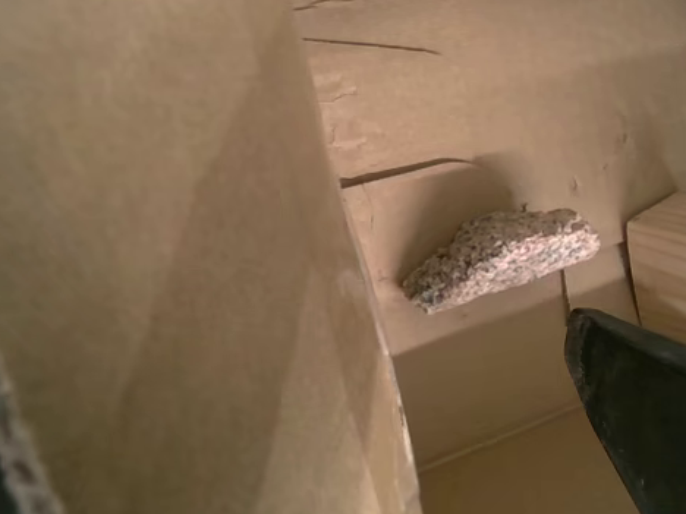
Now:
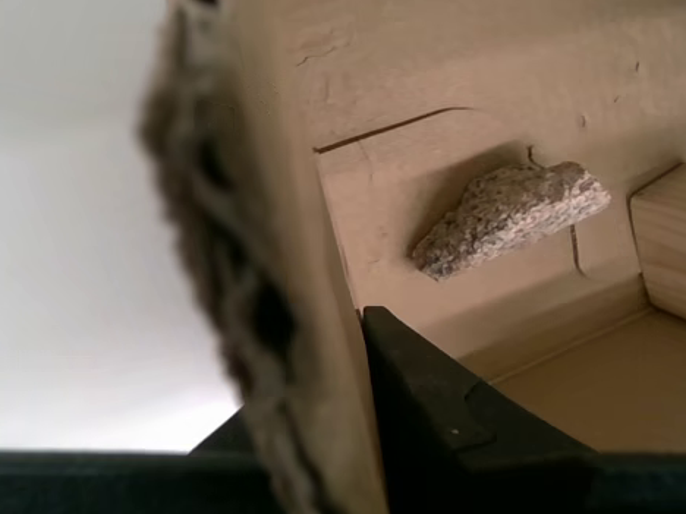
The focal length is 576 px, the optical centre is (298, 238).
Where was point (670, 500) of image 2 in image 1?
on the gripper
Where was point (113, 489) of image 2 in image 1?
on the gripper
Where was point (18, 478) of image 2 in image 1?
on the gripper
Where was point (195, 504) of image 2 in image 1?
on the gripper
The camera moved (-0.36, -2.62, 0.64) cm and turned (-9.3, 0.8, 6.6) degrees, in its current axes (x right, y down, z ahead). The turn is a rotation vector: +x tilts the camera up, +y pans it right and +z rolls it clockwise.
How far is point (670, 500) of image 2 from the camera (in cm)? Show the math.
Match in image 1: it moves with the camera, so can't triangulate
Depth by eye ≈ 3.4 cm
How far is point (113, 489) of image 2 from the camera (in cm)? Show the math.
Match in image 1: it moves with the camera, so can't triangulate
Depth by eye ≈ 3.3 cm
